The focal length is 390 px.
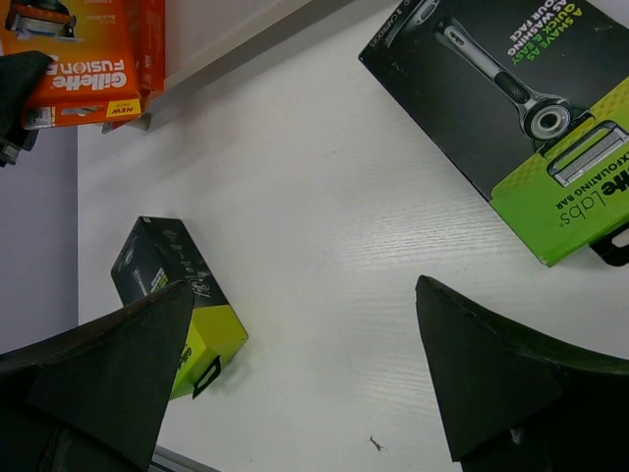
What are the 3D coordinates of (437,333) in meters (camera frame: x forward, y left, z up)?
(0.124, -0.039, -0.030)

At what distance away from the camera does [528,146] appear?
0.653 ft

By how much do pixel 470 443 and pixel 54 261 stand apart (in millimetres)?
751

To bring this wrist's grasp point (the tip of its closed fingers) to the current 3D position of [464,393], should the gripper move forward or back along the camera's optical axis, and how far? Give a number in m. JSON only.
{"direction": "back", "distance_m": 0.047}

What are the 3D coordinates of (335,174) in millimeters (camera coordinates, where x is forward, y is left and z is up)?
(341, -17, 56)

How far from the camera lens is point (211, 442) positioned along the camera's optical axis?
16.84 inches

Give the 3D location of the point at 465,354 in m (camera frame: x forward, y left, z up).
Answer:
(0.101, -0.039, -0.030)

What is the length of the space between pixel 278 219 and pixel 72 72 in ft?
0.733

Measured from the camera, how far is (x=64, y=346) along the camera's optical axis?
0.084 metres

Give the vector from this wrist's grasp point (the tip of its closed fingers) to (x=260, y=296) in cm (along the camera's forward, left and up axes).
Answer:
(24.1, 5.0, -3.9)

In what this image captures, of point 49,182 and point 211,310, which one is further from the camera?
point 49,182

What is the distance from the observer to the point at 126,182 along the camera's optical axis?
1.860 feet

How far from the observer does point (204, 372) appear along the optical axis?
390mm

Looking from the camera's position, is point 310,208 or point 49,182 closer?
point 310,208

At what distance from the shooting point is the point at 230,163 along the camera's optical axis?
1.400 feet

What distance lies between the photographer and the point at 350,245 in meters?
0.329

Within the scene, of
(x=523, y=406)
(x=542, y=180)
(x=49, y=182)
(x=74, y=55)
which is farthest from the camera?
(x=49, y=182)

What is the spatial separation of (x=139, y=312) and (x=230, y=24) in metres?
0.309

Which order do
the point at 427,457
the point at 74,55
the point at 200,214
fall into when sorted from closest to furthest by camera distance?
the point at 427,457, the point at 74,55, the point at 200,214

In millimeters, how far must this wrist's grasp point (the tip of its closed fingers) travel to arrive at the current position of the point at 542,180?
137

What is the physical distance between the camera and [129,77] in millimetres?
350

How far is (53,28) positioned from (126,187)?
260 millimetres

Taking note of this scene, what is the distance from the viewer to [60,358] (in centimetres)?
7.7

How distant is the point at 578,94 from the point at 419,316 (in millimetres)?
139

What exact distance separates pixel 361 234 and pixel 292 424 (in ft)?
0.621

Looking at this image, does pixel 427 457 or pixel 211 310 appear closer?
pixel 427 457

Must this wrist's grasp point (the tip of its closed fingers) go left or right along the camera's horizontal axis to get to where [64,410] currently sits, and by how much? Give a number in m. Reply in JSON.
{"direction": "left", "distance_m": 0.044}
